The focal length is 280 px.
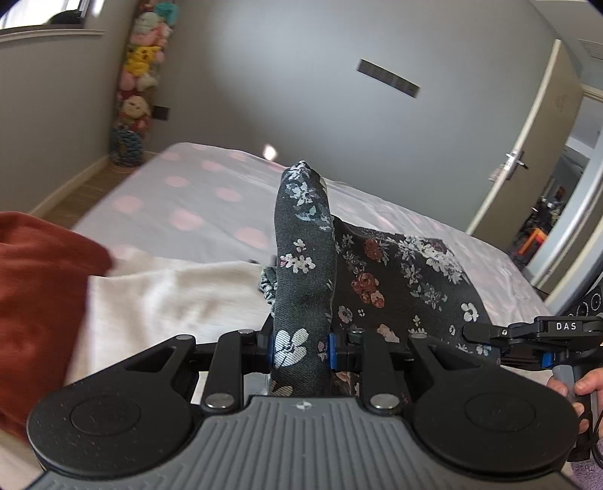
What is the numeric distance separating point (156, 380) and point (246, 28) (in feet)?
6.117

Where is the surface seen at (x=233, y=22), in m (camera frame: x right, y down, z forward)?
(-0.421, -1.386, 1.240)

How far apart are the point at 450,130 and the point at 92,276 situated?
208.5 cm

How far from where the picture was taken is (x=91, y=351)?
0.192 meters

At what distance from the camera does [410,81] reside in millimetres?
1496

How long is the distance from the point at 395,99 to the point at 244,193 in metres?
1.404

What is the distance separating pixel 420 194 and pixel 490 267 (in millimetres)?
1020

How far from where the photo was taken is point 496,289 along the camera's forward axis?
873 millimetres

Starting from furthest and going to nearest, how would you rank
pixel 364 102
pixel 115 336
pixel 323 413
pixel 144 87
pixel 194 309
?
pixel 364 102
pixel 144 87
pixel 194 309
pixel 115 336
pixel 323 413

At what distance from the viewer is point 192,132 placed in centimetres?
166.2

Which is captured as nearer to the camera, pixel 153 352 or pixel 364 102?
pixel 153 352

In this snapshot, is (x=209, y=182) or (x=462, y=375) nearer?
(x=462, y=375)

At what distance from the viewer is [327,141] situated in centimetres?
174.2

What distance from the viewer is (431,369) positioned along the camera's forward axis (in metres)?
0.067

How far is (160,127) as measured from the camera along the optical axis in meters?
1.599

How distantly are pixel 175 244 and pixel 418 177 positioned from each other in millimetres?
1798

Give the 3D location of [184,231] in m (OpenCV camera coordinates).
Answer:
(-0.241, -0.040, 0.538)

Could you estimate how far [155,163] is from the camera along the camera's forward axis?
0.737m

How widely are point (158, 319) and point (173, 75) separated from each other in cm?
179.1

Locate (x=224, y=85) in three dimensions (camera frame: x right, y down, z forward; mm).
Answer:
(-494, -1041, 1494)

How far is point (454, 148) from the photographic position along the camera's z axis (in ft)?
5.576

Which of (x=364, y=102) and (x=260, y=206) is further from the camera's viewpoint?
(x=364, y=102)

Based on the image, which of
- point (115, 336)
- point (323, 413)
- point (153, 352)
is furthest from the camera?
point (115, 336)
